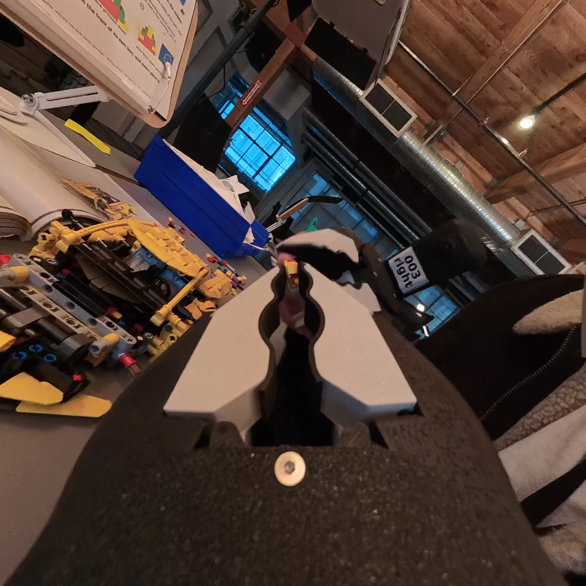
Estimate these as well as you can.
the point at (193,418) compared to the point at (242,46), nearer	The point at (193,418)
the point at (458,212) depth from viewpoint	3.499 m
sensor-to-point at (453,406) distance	0.065 m
